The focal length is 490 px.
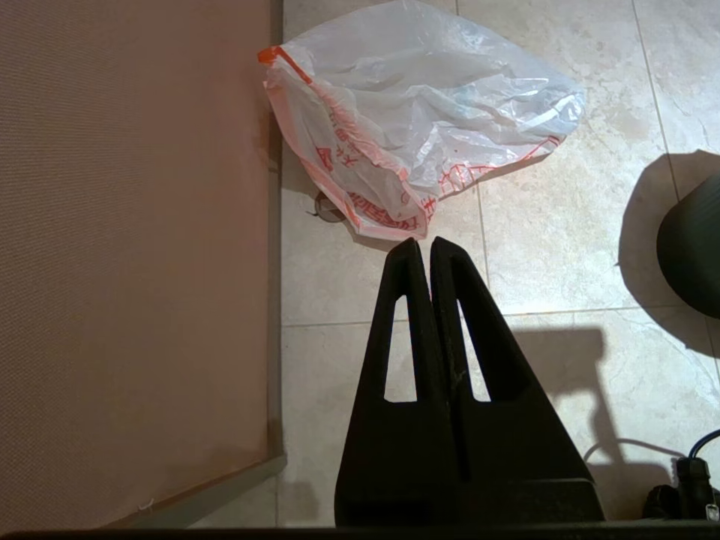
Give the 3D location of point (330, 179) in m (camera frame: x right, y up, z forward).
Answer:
(-0.041, 0.124, 0.677)

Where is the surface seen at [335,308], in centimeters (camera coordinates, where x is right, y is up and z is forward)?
(-3.5, -5.5, 69.6)

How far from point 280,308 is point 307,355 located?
0.076 meters

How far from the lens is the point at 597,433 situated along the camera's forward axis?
64.0cm

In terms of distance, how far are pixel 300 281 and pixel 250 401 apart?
0.643ft

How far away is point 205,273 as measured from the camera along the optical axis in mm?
462

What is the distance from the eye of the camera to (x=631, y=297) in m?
0.682

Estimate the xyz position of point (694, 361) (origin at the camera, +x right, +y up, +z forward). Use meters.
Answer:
(0.467, -0.127, 0.656)

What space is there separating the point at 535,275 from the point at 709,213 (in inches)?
8.88

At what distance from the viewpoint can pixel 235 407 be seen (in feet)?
1.733

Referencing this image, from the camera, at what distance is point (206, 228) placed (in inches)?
18.33

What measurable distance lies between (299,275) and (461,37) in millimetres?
420

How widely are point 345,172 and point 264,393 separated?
30.3 cm

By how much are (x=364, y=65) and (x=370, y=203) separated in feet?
0.585

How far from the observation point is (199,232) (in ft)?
1.479

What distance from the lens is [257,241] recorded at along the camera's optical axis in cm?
61.5

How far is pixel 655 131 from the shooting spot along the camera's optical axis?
2.436 feet

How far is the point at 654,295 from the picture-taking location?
2.236 ft
